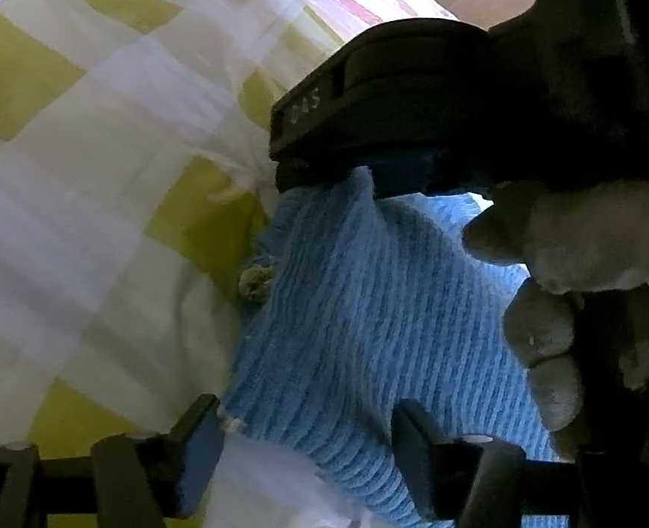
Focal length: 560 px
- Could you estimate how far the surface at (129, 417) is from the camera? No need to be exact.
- 0.14 meters.
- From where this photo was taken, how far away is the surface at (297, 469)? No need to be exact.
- 0.17 meters.
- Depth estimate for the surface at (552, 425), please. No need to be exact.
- 0.13 meters.
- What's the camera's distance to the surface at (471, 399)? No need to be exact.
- 0.19 meters.
